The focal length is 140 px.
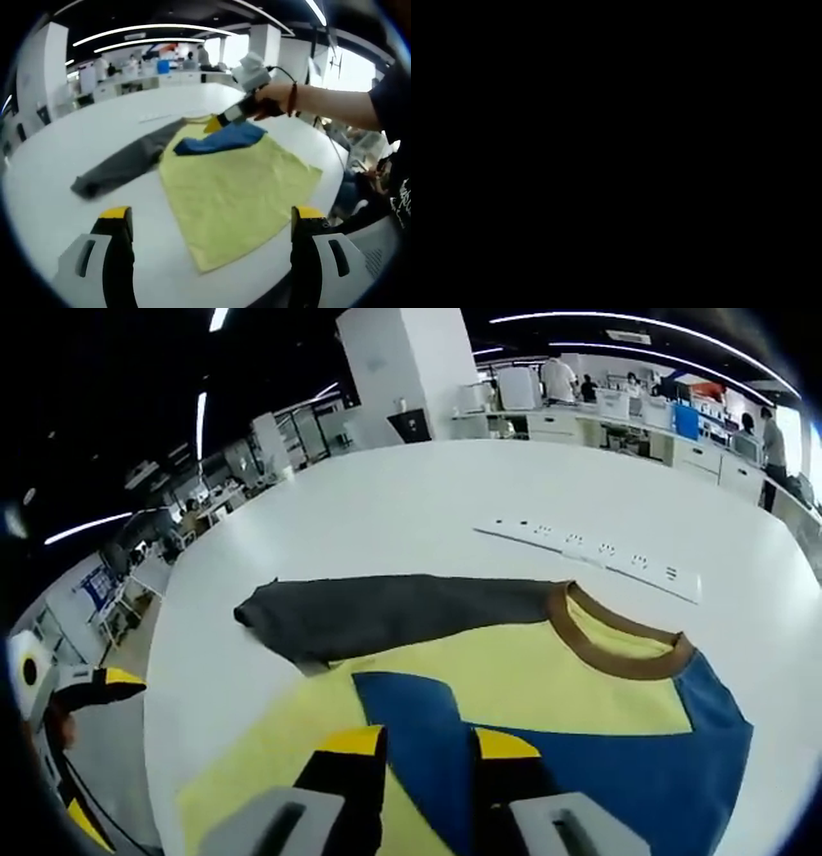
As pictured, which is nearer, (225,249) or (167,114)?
(225,249)

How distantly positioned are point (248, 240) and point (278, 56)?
5331 millimetres

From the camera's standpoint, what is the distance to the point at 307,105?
0.647ft

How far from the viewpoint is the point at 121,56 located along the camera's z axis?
147.93 inches

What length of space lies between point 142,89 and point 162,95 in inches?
159.85

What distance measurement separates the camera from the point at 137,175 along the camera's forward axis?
25.1 centimetres

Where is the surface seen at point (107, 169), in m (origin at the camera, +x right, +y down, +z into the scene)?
(-0.237, 0.044, 0.247)

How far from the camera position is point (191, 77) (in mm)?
2222

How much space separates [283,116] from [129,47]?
253.81 inches

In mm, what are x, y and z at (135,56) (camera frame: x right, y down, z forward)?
(-3149, -3934, 4048)

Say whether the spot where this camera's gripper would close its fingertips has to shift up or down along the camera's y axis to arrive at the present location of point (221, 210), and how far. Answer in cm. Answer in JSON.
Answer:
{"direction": "down", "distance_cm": 4.8}

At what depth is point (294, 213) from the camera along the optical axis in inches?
3.55

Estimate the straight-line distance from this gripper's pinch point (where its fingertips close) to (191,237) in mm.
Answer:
92

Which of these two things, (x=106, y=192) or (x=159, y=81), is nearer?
(x=106, y=192)

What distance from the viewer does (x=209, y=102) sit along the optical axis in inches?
25.61

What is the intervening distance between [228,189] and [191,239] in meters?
0.113

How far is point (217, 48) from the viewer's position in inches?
186.35

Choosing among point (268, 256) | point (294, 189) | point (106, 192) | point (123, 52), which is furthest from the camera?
point (123, 52)

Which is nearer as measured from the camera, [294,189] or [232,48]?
[294,189]

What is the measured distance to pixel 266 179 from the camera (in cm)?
26.9

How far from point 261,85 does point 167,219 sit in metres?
0.290

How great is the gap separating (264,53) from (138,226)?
4722mm

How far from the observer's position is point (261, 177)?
274 millimetres

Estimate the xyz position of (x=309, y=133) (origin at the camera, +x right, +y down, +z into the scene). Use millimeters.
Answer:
(436, -75, 485)

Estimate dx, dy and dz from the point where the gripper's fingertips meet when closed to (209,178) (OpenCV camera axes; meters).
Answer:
(0.001, 0.004, 0.140)

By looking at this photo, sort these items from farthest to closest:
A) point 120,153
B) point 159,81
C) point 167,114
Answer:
point 159,81 → point 167,114 → point 120,153

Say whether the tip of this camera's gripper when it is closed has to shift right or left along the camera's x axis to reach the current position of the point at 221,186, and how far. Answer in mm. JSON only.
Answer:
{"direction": "right", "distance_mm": 23}
